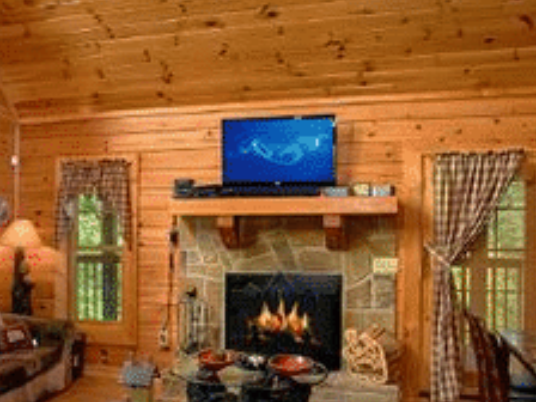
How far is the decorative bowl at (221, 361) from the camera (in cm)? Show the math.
Edge pixels: (196, 357), (241, 359)
True size ≈ 30.6 cm
Size in pixels = √((241 − 196)² + (359 − 357)²) = 45 px
Focal length ≈ 640 px
Depth = focal length × true size / size in pixels = 640 × 30.6 / 45 = 435.2 cm
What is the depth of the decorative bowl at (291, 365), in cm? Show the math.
Edge pixels: (269, 364), (313, 366)
True size ≈ 29.9 cm
Size in pixels = √((313 − 269)² + (366 − 364)²) = 44 px
Depth = focal length × true size / size in pixels = 640 × 29.9 / 44 = 434.9 cm
